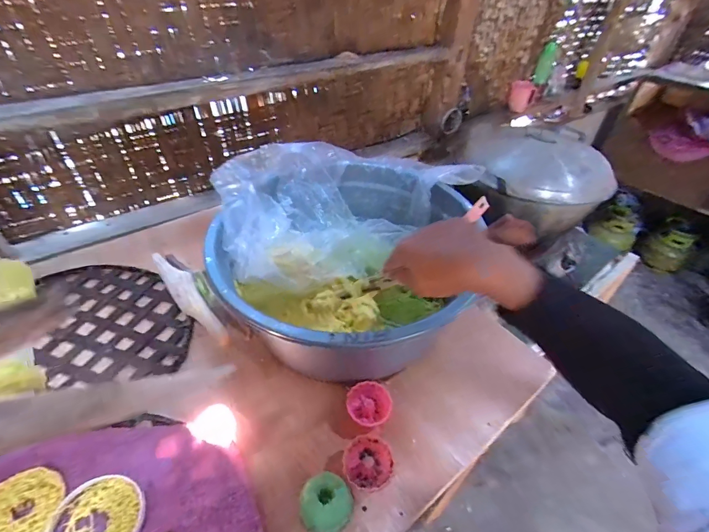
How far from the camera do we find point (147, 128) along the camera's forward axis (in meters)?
0.830

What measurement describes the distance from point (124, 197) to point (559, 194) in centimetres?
111.6

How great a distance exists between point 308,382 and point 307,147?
0.407 meters

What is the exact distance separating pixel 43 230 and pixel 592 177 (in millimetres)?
1389

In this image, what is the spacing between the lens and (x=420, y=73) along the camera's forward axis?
1.196 metres

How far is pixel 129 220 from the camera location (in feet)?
2.869

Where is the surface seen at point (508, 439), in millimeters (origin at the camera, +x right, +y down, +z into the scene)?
(600, 678, 1353)

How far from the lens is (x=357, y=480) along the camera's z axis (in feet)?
1.407

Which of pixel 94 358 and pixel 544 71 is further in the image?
pixel 544 71

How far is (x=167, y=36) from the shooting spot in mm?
765

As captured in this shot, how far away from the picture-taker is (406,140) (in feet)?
4.357

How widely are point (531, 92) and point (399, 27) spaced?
76.4 cm

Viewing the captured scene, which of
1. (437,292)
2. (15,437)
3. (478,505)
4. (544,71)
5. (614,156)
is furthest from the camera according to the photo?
(614,156)

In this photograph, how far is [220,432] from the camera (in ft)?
1.473

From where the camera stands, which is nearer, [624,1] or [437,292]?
[437,292]

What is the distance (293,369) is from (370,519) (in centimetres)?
22.1

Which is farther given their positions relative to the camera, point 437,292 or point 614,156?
point 614,156

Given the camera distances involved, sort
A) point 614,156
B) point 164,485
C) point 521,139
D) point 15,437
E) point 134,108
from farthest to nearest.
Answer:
point 614,156 → point 521,139 → point 134,108 → point 164,485 → point 15,437

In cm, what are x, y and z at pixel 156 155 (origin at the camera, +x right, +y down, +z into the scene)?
(-49.6, -27.7, 87.1)

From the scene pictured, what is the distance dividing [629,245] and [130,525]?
102.95 inches

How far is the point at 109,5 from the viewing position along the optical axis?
70.3cm

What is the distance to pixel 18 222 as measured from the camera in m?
0.777

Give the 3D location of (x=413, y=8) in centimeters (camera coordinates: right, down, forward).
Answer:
(17.5, -76.6, 103.1)
